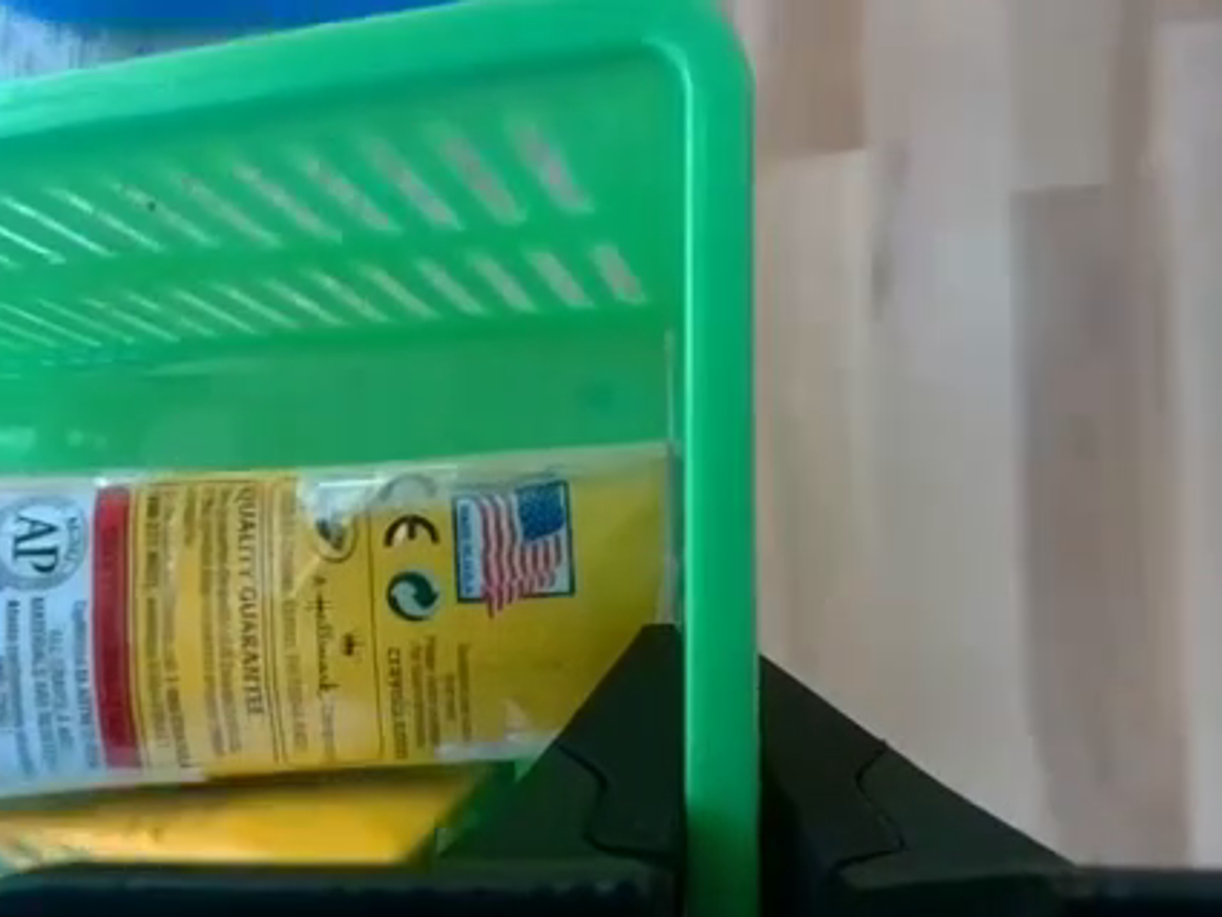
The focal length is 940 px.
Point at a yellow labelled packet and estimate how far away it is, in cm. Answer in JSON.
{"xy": [81, 633], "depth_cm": 12.7}
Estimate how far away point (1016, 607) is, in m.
0.282
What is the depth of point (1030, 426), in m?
0.286
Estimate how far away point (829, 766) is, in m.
0.072
